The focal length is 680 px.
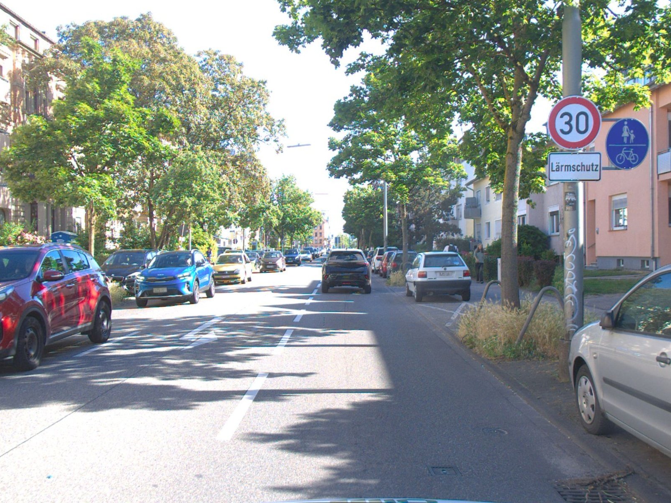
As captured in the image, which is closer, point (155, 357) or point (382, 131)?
point (155, 357)

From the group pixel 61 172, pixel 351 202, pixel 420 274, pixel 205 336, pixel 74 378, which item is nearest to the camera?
pixel 74 378

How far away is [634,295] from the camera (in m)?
5.09

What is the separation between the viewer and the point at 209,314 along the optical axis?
623 inches

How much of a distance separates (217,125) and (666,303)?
37.7 metres

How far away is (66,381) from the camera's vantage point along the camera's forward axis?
25.9 feet

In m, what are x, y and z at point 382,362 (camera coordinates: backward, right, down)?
(-9.13, 0.63, 1.43)

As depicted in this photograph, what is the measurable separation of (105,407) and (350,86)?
8.54 metres

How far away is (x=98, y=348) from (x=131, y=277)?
1359cm

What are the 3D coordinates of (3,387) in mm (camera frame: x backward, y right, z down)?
(-7741, -3756, 1463)

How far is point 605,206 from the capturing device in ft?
113

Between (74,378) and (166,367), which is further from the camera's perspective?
(166,367)

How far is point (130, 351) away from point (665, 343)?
306 inches

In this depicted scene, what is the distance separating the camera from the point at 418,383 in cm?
787

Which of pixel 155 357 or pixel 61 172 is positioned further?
pixel 61 172

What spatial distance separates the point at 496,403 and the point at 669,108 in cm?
2652

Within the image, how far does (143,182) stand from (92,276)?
32514 mm

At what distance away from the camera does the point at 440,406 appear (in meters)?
6.69

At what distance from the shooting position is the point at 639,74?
1148 cm

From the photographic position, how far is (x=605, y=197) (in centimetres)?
3458

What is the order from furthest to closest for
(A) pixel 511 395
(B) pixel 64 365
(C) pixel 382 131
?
(C) pixel 382 131
(B) pixel 64 365
(A) pixel 511 395

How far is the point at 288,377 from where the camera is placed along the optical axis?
8.14 metres

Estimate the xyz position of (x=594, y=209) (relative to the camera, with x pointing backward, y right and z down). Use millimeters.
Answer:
(-37324, 14343, -2201)
